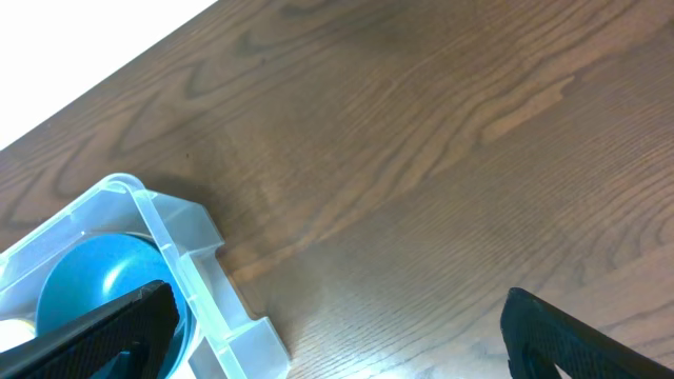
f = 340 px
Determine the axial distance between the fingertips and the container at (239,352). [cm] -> 14.8
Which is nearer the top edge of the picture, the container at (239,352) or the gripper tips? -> the gripper tips
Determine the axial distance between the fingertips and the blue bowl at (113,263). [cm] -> 24.5
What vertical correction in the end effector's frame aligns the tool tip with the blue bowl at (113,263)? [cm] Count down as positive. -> 17.0
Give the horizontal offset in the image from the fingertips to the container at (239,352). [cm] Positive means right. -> -8.7
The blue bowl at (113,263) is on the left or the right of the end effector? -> left
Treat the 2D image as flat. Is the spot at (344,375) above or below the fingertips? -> below
